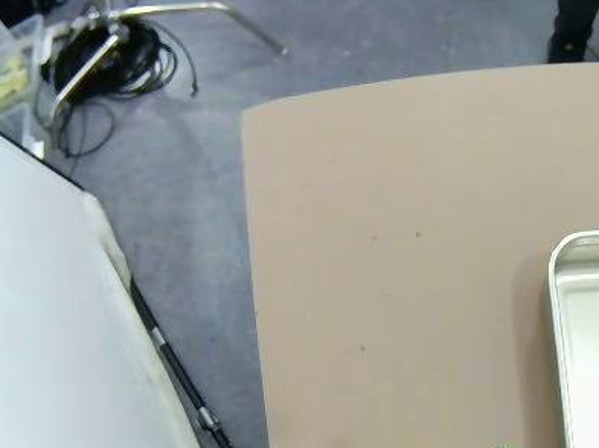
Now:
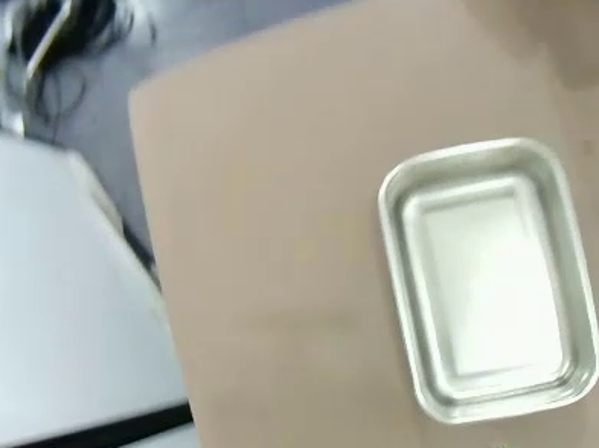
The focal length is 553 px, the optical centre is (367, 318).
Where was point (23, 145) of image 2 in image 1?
[44, 172]
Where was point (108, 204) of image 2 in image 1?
[118, 255]
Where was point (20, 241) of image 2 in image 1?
[28, 270]
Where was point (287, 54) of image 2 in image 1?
[430, 107]
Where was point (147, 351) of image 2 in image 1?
[141, 415]
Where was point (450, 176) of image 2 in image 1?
[593, 259]
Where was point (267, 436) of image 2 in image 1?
out of view
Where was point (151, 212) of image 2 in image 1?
[256, 246]
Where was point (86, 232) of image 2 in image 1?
[93, 277]
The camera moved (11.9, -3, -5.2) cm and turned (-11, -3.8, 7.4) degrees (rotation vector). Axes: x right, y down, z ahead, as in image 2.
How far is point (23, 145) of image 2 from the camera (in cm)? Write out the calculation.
Match in image 1: (44, 172)
Lens distortion: too large to triangulate
Depth: about 119.3 cm
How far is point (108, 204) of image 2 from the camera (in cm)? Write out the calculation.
Match in image 1: (118, 255)
Lens distortion: too large to triangulate
Depth: about 137.3 cm
